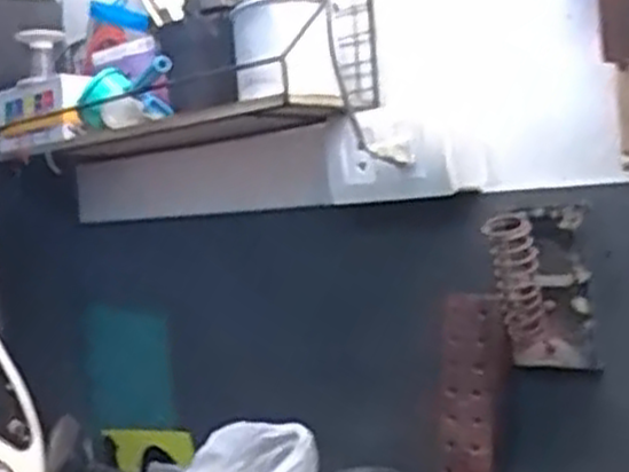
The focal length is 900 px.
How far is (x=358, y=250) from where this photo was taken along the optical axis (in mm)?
818

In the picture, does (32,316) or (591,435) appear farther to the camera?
(32,316)

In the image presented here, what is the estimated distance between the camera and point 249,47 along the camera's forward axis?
2.449ft

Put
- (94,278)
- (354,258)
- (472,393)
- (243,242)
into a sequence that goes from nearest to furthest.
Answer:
(472,393) < (354,258) < (243,242) < (94,278)

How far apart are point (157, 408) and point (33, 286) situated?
21.6 centimetres

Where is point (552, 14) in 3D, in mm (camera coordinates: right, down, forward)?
(172, -161, 656)

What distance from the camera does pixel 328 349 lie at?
89.8 centimetres

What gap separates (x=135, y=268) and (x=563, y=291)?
509mm

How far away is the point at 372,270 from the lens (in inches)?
32.10

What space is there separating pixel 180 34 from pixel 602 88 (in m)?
0.39

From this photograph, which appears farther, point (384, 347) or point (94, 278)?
point (94, 278)

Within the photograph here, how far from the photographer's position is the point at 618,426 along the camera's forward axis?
715 mm

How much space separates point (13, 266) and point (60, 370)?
0.14 metres

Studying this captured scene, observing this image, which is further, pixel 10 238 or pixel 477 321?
pixel 10 238

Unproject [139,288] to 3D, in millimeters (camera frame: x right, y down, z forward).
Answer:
(-198, 59, 1011)

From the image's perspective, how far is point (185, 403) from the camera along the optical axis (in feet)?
3.27

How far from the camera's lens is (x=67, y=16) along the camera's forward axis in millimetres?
1066

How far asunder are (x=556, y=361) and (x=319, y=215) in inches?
10.01

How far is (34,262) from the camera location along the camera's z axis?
1.06 metres

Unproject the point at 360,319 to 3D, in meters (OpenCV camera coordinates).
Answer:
(0.042, 0.077, 0.854)

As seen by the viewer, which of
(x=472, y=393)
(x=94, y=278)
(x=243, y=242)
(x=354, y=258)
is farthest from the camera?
(x=94, y=278)

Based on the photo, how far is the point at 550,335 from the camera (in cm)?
69.2

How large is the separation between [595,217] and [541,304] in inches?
3.02
